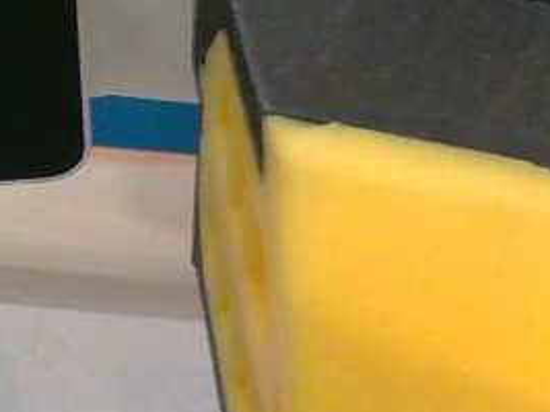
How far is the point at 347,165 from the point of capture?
6.1cm

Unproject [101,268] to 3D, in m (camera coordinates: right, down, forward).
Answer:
(-0.166, 0.062, 0.822)

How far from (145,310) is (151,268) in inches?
1.96

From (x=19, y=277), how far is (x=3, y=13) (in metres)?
0.76

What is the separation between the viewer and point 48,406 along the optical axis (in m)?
0.64

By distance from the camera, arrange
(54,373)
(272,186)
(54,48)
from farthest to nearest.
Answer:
(54,373)
(54,48)
(272,186)

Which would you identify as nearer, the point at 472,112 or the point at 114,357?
the point at 472,112

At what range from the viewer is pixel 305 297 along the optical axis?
61 millimetres

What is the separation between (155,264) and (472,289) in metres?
0.76

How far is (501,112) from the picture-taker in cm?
6.7

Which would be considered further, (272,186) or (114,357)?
(114,357)

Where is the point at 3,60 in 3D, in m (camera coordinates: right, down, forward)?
(-0.038, -0.021, 0.122)

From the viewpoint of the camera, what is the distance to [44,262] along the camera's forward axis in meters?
0.83

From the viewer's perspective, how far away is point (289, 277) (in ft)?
0.20

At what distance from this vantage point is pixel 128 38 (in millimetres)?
141

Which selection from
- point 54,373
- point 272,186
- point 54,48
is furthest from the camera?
point 54,373

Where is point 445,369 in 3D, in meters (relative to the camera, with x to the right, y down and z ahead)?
(0.013, 0.012, 0.060)

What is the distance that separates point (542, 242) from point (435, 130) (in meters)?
0.01

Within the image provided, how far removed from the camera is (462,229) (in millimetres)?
61

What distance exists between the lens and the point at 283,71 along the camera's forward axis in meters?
0.07

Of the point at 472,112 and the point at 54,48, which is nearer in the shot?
the point at 472,112
